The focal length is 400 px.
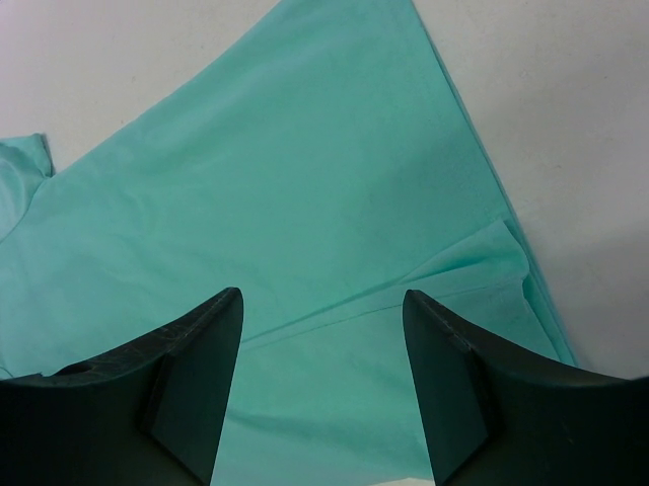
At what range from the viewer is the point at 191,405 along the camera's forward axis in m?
0.096

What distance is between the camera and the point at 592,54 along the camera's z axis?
19.7 centimetres

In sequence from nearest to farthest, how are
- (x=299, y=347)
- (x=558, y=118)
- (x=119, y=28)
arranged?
(x=558, y=118), (x=299, y=347), (x=119, y=28)

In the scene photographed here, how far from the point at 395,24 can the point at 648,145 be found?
0.150 meters

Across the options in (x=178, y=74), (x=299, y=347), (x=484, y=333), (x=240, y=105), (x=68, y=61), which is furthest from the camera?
(x=68, y=61)

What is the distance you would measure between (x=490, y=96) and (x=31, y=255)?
1.490ft

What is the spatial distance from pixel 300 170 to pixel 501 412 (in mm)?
224

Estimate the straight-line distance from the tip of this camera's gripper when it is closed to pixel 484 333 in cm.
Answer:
6.8

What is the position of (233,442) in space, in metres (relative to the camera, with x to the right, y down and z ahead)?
(-0.064, 0.146, 0.288)

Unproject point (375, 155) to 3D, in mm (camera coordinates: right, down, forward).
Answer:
(33, -53, 246)

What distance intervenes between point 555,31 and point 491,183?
8.4 centimetres

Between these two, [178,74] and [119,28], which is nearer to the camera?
[178,74]

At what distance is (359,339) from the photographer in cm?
24.7

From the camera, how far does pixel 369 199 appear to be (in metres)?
0.248

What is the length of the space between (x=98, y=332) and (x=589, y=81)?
411mm

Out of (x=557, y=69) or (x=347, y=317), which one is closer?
(x=557, y=69)

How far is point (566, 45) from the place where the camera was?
0.663 ft

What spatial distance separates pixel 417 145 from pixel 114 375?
0.206 m

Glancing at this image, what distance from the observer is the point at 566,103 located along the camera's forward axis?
0.661ft

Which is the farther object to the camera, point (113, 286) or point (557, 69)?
point (113, 286)

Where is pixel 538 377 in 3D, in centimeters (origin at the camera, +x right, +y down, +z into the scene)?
(3.6, 2.2, 6.5)

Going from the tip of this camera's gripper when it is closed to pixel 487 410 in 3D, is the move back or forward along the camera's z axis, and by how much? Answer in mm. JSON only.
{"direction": "back", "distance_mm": 79}

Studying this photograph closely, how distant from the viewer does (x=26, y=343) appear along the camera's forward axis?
414 mm

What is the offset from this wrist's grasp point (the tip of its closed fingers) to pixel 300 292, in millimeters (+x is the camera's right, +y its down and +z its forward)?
(-12, 15, 119)

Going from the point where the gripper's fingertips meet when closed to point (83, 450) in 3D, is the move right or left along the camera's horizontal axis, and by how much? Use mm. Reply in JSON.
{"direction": "left", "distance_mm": 32}

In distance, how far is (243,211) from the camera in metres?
0.291

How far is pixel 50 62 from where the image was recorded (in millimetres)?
411
